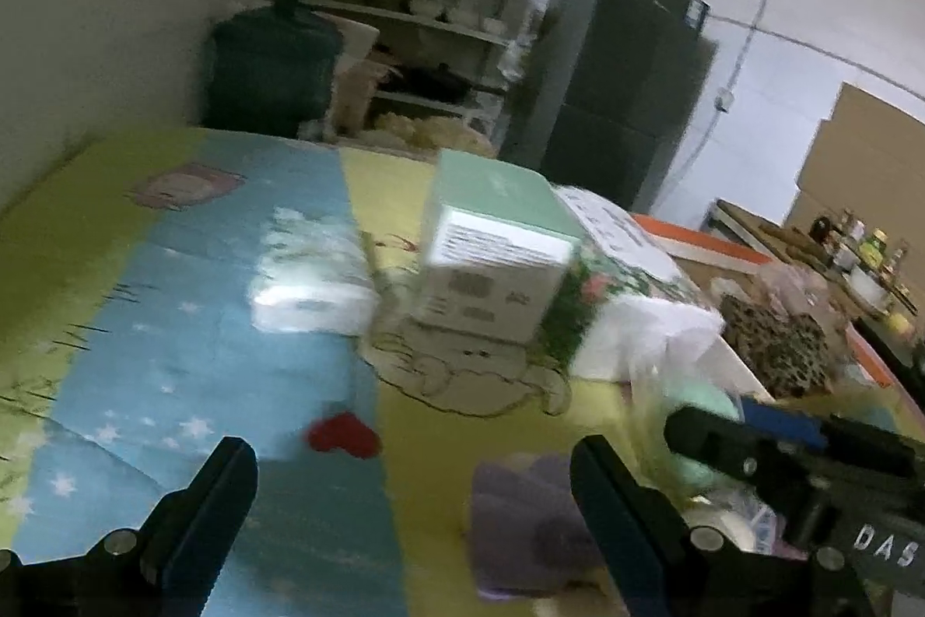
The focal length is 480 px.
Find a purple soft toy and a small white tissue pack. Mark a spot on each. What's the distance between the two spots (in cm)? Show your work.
Purple soft toy: at (523, 525), depth ~ 12.9 cm
Small white tissue pack: at (313, 284), depth ~ 19.4 cm
Offset in the image plane ~ 10.6 cm
Depth offset = 19.4 - 12.9 = 6.5 cm
Total distance = sqrt(offset in the image plane**2 + depth offset**2) = sqrt(10.6**2 + 6.5**2) = 12.4 cm
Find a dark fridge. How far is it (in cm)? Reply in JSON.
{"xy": [625, 82], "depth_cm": 172.4}
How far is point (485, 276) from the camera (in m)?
0.215
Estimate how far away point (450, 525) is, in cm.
15.0
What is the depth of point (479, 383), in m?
0.209
